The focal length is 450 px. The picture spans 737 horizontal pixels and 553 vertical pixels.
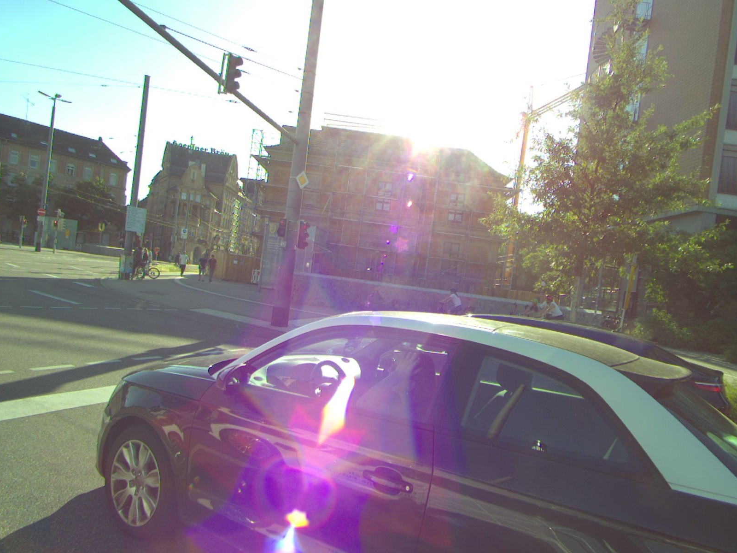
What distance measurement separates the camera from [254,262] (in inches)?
1359

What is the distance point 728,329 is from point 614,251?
1828 centimetres

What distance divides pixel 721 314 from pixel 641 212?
1935cm

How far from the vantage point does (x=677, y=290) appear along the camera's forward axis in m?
25.2

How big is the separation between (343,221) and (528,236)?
2854cm

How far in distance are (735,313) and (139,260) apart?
3460cm

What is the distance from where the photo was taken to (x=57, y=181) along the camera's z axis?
259 feet

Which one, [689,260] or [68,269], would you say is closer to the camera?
[689,260]

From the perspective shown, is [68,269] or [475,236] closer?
[68,269]

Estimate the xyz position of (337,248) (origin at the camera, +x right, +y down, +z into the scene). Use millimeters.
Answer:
(-2589, -2265, 38319)

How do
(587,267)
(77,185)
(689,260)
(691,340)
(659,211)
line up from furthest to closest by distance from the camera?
(77,185), (691,340), (587,267), (659,211), (689,260)

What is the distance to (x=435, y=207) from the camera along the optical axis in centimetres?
3730

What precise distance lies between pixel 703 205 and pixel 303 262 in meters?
23.5

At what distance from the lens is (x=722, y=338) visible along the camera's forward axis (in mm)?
21585

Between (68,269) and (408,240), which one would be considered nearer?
(68,269)

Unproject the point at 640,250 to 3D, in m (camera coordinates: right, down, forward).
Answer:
(4.97, -0.45, 8.27)

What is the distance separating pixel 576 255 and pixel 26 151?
91.9 metres

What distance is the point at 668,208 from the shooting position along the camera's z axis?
950cm

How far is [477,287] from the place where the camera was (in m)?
34.3

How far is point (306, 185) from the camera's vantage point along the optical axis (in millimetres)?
13953

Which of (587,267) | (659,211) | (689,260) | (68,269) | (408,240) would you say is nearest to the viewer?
(689,260)

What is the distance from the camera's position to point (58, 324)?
9.20 meters

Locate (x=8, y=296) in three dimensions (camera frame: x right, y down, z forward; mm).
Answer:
(-9987, 520, 12685)
